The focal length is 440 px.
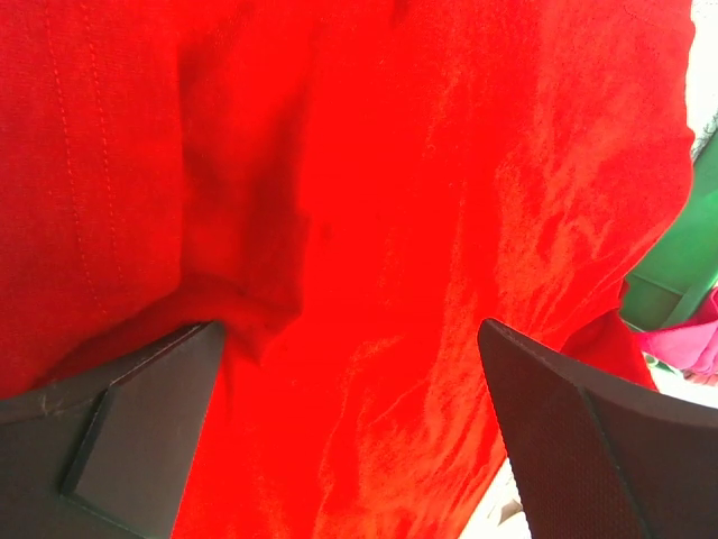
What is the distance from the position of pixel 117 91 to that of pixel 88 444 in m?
0.07

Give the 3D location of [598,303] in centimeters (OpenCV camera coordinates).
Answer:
(19.4, 2.3, 34.0)

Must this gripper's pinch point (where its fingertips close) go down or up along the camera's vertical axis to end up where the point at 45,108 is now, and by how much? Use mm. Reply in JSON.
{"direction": "up", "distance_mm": 53}

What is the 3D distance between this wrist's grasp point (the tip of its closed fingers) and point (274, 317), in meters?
0.03

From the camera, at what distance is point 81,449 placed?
0.07 meters

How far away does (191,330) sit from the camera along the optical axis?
0.13 metres

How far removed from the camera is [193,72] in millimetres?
108

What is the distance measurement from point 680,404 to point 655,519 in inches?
0.90

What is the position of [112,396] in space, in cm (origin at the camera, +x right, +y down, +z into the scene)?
(-4.6, 2.4, 8.4)

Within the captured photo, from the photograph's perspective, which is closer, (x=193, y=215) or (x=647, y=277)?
(x=193, y=215)

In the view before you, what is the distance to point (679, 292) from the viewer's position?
345 mm

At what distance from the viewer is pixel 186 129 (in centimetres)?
11.3

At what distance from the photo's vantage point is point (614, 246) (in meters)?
0.30

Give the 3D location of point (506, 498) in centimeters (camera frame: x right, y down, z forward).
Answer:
(16.9, 24.3, 47.2)

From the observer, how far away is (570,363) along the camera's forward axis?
102mm

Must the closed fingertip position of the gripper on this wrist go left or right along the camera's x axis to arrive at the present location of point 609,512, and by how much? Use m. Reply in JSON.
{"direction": "right", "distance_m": 0.046}

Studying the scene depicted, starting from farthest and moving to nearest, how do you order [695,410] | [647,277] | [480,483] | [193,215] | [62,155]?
[480,483], [647,277], [193,215], [62,155], [695,410]

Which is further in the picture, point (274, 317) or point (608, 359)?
point (608, 359)

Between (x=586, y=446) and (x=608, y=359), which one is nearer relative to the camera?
(x=586, y=446)

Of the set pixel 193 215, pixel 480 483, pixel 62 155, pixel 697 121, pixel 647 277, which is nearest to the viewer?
pixel 62 155

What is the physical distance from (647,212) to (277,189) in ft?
0.91

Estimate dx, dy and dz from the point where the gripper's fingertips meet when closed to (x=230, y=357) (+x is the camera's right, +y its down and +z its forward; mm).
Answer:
(-40, 11, 3)

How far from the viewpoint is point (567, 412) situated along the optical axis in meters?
0.09

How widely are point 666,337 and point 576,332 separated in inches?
2.44

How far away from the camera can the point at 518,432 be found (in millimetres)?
114
